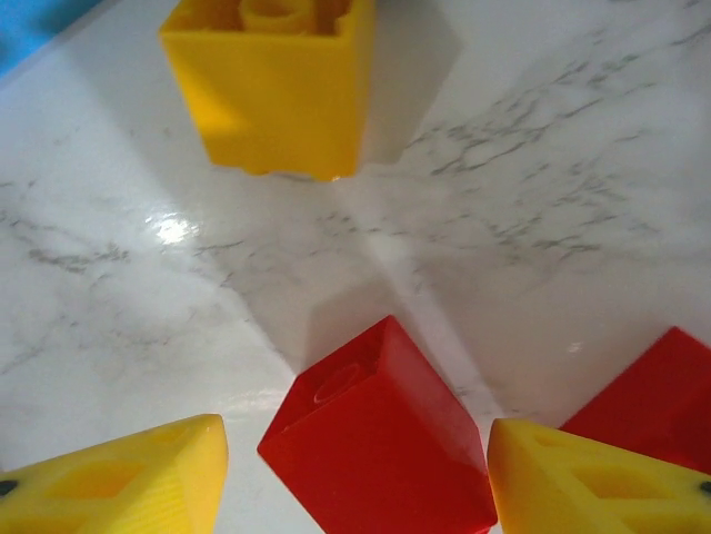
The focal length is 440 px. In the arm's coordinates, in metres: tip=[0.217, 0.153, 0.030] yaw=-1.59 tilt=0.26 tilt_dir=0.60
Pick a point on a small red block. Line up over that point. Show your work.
Small red block: at (383, 446)
Going straight down, the gripper lands at: (358, 439)
Error right in the image ≈ 0.006 m
Error up in the image ≈ 0.002 m
Image right, in the arm's axes = (cos(yaw), sin(yaw)) = (cos(-1.59), sin(-1.59)) = (-0.019, -1.000)
Image up, in the arm's axes = (-sin(yaw), cos(yaw)) = (1.000, -0.019)
Move = error right * image right + error up * image up = 0.006 * (-0.019, -1.000) + 0.002 * (1.000, -0.019) = (0.002, -0.006) m
Target = tip + move = (0.217, 0.153) + (0.002, -0.006) = (0.219, 0.147) m
Length of the move = sqrt(0.002^2 + (-0.006)^2) = 0.006 m
Lined up already (within 0.02 m)? 0.006 < 0.02, so yes
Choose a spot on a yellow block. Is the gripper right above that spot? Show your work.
Yellow block: at (272, 78)
Going straight down, the gripper lands at: (358, 439)
Error right in the image ≈ -0.013 m
Error up in the image ≈ 0.071 m
Image right, in the arm's axes = (cos(yaw), sin(yaw)) = (cos(-1.59), sin(-1.59)) = (-0.019, -1.000)
Image up, in the arm's axes = (-sin(yaw), cos(yaw)) = (1.000, -0.019)
Move = error right * image right + error up * image up = -0.013 * (-0.019, -1.000) + 0.071 * (1.000, -0.019) = (0.071, 0.012) m
Target = tip + move = (0.217, 0.153) + (0.071, 0.012) = (0.288, 0.165) m
Length of the move = sqrt(0.071^2 + 0.012^2) = 0.072 m
Lined up (within 0.02 m)? 0.072 >= 0.02, so no
